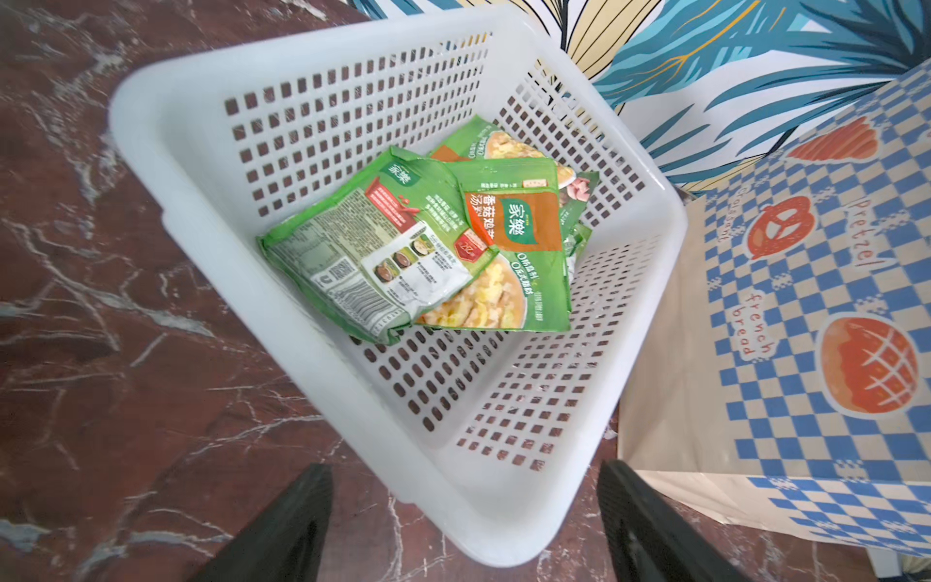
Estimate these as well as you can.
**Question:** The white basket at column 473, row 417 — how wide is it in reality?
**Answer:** 10.4 in

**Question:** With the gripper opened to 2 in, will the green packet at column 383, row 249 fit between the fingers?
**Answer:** nope

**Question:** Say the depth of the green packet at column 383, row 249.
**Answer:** The camera is 10.0 in from the green packet at column 383, row 249.

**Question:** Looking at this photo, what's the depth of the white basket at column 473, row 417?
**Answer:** Somewhere near 9.5 in.

